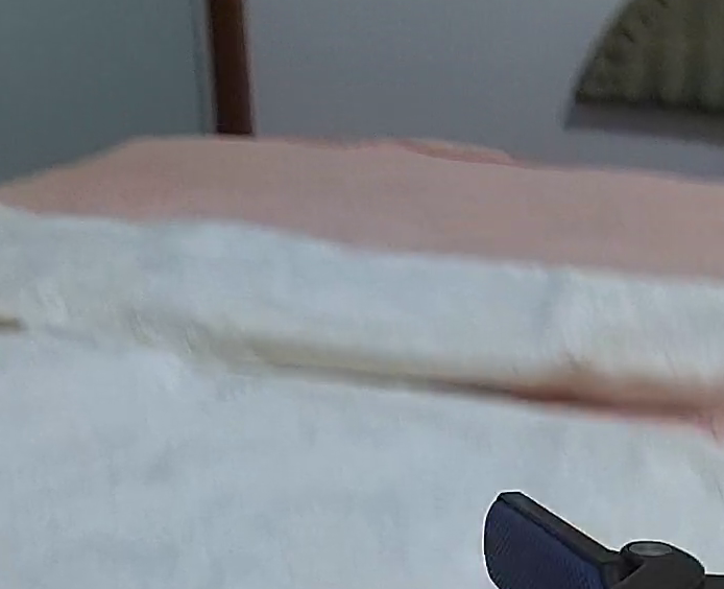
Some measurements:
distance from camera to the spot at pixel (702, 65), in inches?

50.9 inches

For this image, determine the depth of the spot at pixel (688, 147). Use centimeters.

137.7 centimeters

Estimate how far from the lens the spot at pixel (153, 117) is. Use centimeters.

147.6 centimeters

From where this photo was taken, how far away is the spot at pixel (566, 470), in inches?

10.7 inches

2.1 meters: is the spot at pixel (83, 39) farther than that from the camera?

nope

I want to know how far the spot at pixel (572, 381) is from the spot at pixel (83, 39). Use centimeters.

119.4 centimeters

